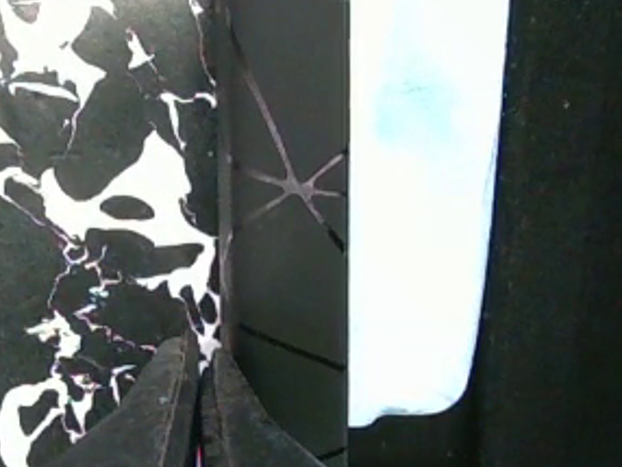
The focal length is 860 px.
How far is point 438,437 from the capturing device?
17.3cm

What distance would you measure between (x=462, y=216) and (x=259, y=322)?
43 mm

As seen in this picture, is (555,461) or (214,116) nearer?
(214,116)

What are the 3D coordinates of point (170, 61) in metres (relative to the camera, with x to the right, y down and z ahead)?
(-0.026, -0.031, 0.154)

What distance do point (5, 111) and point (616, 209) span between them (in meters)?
0.116

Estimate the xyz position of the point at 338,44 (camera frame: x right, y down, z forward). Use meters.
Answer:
(0.004, -0.030, 0.136)

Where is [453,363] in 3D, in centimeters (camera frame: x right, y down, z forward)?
(2.7, 2.5, 16.9)

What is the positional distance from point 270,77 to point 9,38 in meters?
0.048

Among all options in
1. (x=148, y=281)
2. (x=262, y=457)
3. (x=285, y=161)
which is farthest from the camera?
(x=148, y=281)

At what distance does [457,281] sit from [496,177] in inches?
0.81

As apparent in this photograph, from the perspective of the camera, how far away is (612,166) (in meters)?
0.167

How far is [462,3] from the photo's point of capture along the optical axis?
15.3cm

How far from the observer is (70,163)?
15.5cm

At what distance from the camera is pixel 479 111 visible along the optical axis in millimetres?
159

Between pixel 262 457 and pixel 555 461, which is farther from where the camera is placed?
pixel 555 461

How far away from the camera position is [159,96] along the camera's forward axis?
6.12 inches

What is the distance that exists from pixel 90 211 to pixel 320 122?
0.161ft

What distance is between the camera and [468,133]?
0.159 metres

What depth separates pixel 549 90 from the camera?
16.1cm

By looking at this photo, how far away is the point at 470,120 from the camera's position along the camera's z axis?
159mm

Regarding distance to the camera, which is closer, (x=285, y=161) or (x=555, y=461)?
(x=285, y=161)

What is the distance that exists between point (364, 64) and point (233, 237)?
0.038 m

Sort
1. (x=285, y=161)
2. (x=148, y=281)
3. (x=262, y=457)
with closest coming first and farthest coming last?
(x=262, y=457), (x=285, y=161), (x=148, y=281)
